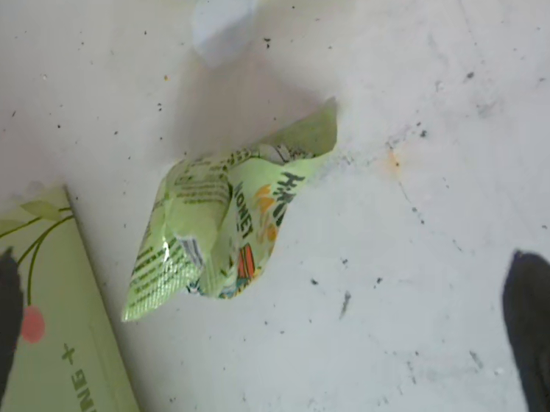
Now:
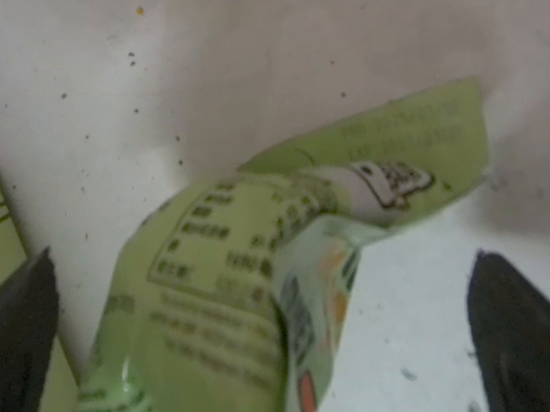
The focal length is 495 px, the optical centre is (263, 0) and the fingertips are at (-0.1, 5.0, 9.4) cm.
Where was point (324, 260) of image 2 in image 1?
[260, 195]
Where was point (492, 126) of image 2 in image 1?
[344, 129]
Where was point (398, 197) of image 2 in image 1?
[292, 159]
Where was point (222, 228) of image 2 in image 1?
[208, 162]
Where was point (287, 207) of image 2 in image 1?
[237, 152]
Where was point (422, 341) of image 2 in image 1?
[321, 261]
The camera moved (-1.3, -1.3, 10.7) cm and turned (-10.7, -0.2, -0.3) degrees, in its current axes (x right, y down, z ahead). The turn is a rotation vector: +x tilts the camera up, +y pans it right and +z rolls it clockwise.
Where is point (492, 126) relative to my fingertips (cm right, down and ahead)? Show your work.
Match in image 1: (344, 129)
Lens distortion: small
Without the rotation = (344, 129) rotated by (10.7, 0.2, 0.3) degrees = (343, 34)
Shift in x = 343 - 492 = -149 px
Pixels from centre = 343 - 263 = 80 px
Depth = (focal length * move right - pixels from centre * move ahead) / shift = (495 * (-1.3) - 80 * 10.7) / (-149) = (-643.5 - 856) / (-149) = -1499.5 / (-149) = 10.1 cm
Right of the camera ~ 4.7 cm
Down from the camera ~ 2.4 cm
Offset = (right, down, depth) - fingertips = (4.7, 2.4, 10.1) - (-0.1, 5.0, 9.4) = (4.8, -2.6, 0.7) cm
Between the fingers? no
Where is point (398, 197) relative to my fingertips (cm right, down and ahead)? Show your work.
Match in image 1: (292, 159)
Lens distortion: small
Without the rotation = (292, 159) rotated by (10.7, 0.2, 0.3) degrees = (292, 62)
Shift in y = 62 - 197 = -135 px
Pixels from centre = 62 - 0 = 62 px
Depth = (focal length * move down - pixels from centre * move ahead) / shift = (495 * (-1.3) - 62 * 10.7) / (-135) = (-643.5 - 663.4) / (-135) = -1306.9 / (-135) = 9.7 cm
Right of the camera ~ 2.7 cm
Down from the camera ~ 3.6 cm
Offset = (right, down, depth) - fingertips = (2.7, 3.6, 9.7) - (-0.1, 5.0, 9.4) = (2.8, -1.4, 0.3) cm
Between the fingers? maybe
